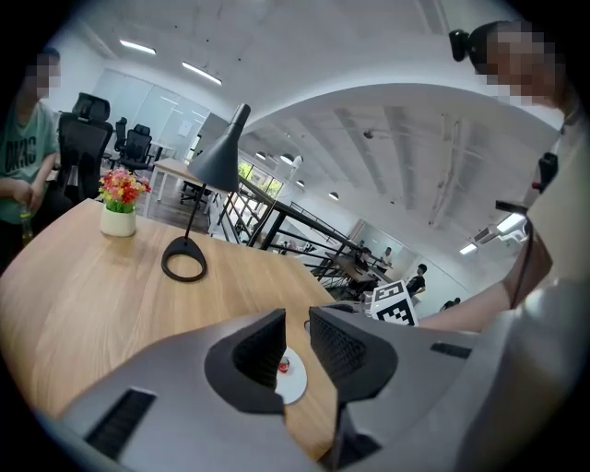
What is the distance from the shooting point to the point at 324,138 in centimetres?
400.7

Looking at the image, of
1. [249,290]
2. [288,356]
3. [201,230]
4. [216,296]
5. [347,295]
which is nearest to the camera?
[288,356]

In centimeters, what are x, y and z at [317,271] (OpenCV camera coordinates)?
(37.3, 60.5, 243.5)

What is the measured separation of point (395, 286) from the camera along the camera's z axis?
21.0 cm

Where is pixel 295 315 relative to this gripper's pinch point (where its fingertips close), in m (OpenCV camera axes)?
(-0.012, 0.225, 0.348)

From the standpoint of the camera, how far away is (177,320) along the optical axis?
0.727ft

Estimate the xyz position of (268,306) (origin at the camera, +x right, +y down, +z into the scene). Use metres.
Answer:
(-0.094, 0.231, 0.433)

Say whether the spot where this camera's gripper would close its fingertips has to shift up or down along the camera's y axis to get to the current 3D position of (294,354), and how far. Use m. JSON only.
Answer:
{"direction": "down", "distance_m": 0.254}

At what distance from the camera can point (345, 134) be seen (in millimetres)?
3282

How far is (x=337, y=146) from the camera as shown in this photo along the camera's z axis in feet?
13.211

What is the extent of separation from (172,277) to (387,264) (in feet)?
18.349

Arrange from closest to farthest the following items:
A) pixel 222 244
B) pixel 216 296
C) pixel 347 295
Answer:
pixel 216 296 < pixel 222 244 < pixel 347 295

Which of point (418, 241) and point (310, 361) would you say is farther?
point (418, 241)

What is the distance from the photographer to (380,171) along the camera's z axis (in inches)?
157.59

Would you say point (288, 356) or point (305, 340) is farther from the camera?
point (305, 340)

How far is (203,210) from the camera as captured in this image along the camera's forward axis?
2465 mm

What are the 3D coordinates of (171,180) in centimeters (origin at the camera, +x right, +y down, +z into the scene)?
(-339.6, -157.1, 287.7)

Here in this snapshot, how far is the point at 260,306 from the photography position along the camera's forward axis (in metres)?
0.413

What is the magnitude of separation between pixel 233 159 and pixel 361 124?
377.4 cm

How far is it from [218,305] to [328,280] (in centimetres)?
268.1

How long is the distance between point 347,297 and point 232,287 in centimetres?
286.5

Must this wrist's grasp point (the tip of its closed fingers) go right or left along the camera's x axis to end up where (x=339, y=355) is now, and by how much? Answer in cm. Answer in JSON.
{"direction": "right", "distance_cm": 1.8}

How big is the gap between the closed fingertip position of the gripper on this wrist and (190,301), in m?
0.342

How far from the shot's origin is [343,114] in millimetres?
2610

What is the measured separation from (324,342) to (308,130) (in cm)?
509.3

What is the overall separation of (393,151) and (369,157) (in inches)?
40.61

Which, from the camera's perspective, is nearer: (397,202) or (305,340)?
(305,340)
